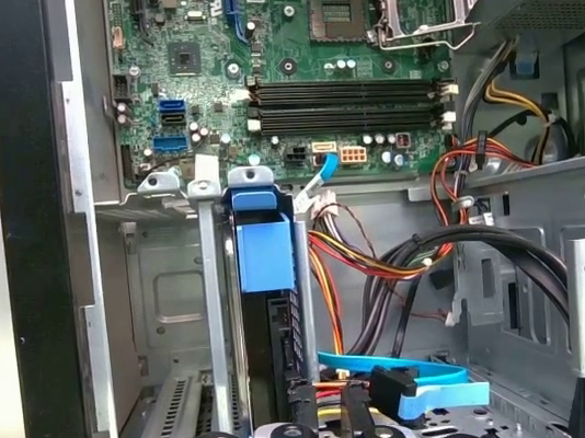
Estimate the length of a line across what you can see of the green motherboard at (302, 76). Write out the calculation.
Real size ~ 24.5 cm
Edges: (113, 82), (450, 73)
Size in the image = sqrt((450 - 113)**2 + (82 - 73)**2) = 337 px
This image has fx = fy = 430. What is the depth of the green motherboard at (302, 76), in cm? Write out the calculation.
Distance from the camera = focal length * real size / size in the image = 430 * 24.5 / 337 = 31.3 cm
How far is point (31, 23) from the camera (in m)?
0.140
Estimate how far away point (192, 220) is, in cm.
31.7
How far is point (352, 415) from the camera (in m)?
0.132
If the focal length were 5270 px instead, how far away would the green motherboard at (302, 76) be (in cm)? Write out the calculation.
Distance from the camera = focal length * real size / size in the image = 5270 * 24.5 / 337 = 383.1 cm
